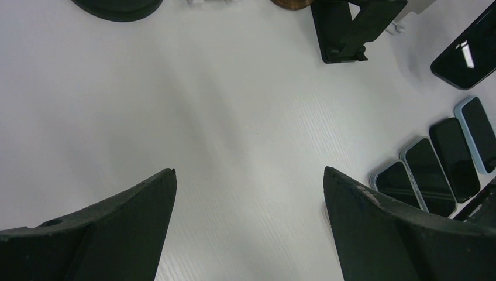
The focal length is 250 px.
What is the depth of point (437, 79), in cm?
47.8
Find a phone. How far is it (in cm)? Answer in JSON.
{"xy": [450, 144], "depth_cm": 45.8}
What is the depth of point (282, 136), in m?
0.345
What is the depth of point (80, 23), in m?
0.270
